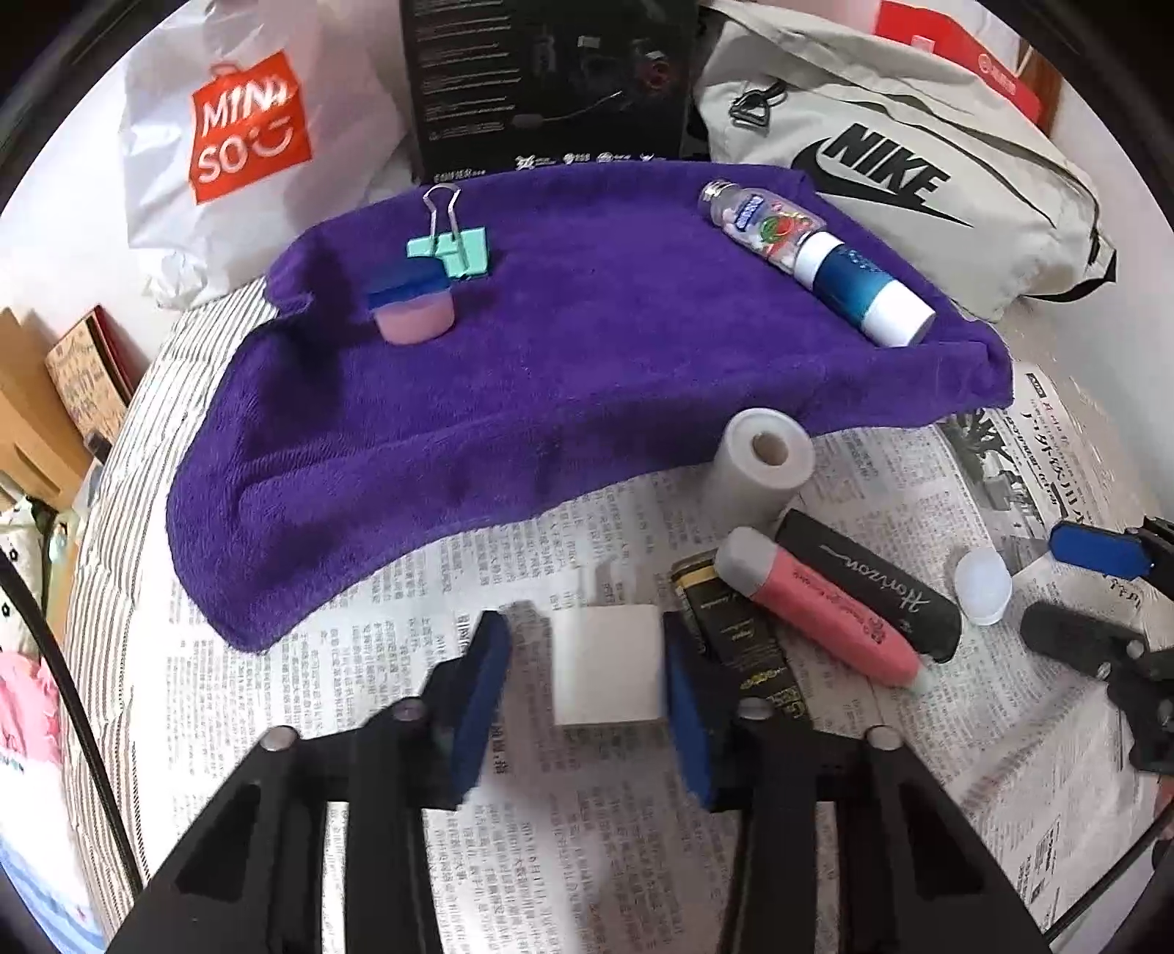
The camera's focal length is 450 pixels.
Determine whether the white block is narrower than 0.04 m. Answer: yes
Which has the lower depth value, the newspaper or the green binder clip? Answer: the newspaper
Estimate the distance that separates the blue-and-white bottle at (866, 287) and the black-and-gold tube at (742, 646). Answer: 0.185 m
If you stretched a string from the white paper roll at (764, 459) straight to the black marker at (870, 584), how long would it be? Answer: 0.053 m
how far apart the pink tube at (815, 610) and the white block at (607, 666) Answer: 0.061 m
